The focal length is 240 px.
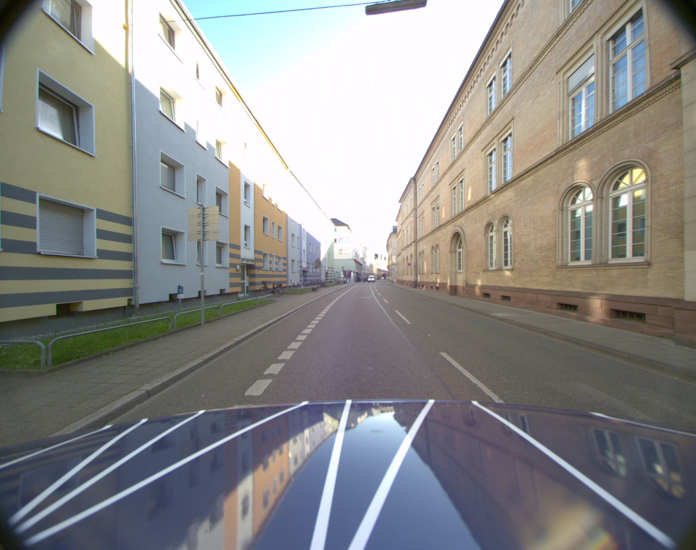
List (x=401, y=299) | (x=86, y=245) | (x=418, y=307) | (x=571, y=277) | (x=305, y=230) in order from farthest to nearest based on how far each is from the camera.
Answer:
(x=305, y=230) > (x=401, y=299) > (x=418, y=307) > (x=571, y=277) > (x=86, y=245)

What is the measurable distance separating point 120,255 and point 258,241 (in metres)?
10.2

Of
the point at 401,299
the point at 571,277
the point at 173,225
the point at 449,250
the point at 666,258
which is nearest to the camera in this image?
the point at 666,258

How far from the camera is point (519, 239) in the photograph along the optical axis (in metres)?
10.9

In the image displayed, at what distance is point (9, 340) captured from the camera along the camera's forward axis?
201 inches

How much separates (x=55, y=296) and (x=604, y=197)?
14749mm

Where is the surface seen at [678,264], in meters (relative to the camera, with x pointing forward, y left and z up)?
(5.44, -7.33, 0.30)

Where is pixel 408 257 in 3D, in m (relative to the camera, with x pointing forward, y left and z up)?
(35.53, -8.59, 2.98)

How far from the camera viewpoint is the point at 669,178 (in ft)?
18.3

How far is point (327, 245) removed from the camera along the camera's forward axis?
4497 centimetres

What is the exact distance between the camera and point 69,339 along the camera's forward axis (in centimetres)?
572

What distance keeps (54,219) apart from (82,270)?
1331 mm

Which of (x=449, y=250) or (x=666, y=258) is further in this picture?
(x=449, y=250)

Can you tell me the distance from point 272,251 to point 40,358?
16.3 m

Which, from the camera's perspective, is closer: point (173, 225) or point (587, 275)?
point (587, 275)

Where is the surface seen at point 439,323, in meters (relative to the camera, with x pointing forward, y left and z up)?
(8.61, -3.18, -1.62)

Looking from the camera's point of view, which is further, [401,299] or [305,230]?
[305,230]

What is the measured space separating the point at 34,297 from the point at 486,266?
17.1 meters

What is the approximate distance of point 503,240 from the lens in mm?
12478

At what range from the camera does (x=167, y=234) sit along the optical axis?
9645 millimetres

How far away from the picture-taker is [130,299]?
25.4ft

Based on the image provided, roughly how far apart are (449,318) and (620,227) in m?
5.63

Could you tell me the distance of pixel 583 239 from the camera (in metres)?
7.99
